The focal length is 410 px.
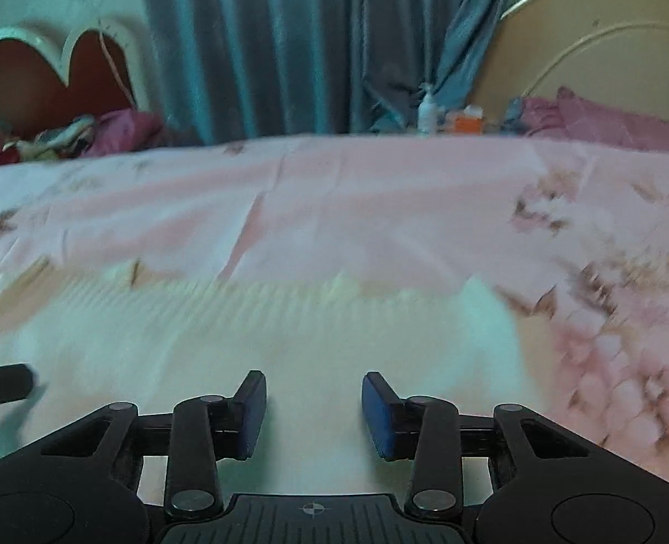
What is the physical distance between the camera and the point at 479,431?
3.41 inches

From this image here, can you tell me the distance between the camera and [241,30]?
1.22 metres

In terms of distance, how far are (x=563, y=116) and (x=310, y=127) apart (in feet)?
3.01

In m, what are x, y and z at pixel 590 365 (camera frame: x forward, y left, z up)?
(0.202, -0.150, -0.053)

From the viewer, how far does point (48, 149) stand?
118.9cm

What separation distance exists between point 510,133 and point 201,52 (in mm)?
1104

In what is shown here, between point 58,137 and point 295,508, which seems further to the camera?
point 58,137

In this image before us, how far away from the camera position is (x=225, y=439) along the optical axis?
3.72 inches

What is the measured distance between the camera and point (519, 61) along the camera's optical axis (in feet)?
3.94

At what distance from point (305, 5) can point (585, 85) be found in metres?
1.04

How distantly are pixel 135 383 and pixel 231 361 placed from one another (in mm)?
56

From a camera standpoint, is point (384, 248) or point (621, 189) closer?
point (384, 248)

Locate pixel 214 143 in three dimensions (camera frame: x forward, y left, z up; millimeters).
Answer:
(1465, 448, 489)

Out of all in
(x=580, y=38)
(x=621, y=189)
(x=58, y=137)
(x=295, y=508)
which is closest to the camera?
(x=295, y=508)

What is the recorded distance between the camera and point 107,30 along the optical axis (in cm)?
123.1

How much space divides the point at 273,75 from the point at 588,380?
4.655 feet

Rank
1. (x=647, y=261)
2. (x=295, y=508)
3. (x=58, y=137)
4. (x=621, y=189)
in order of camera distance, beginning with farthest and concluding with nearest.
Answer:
(x=58, y=137) > (x=621, y=189) > (x=647, y=261) > (x=295, y=508)

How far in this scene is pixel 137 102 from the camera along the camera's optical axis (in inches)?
56.22

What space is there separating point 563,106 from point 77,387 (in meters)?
1.56

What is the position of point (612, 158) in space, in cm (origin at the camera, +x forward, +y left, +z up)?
(37.0, -31.1, 12.7)

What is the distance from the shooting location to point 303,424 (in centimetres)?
16.7

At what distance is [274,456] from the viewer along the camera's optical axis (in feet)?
0.49

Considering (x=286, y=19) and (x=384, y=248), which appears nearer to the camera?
(x=384, y=248)
